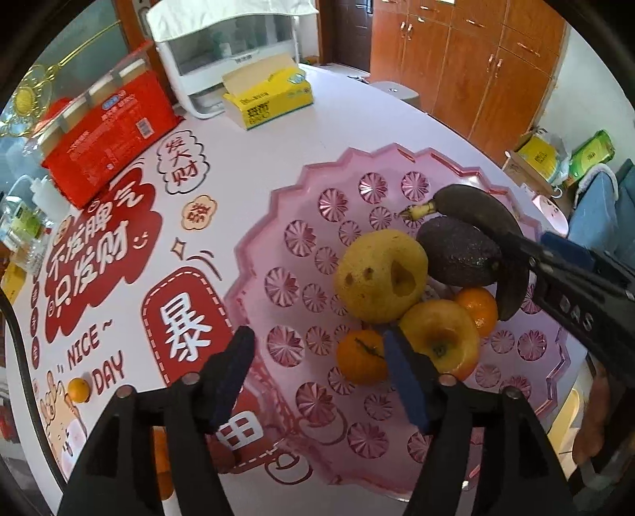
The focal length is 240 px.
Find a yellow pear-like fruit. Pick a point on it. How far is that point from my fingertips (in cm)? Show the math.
Where the fingertips would meet: pixel (315, 332), depth ≈ 13.1 cm
Yellow pear-like fruit: pixel (377, 274), depth ≈ 15.3 cm
Ahead = object depth - fingertip depth = 15.3 - 13.1 = 2.2 cm
Right of the fingertips ≈ 3.9 cm
Down from the fingertips ≈ -3.2 cm
Straight-line distance = sqrt(ahead^2 + right^2 + down^2) = sqrt(2.2^2 + 3.9^2 + (-3.2)^2) = 5.5 cm
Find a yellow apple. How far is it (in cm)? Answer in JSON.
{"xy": [440, 337], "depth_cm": 13.4}
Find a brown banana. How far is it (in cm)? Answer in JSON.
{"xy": [484, 222], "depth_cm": 17.0}
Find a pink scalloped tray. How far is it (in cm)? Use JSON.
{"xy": [301, 222], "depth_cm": 19.0}
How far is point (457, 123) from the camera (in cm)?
127.5
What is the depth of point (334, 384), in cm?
15.4
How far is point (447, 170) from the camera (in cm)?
19.6
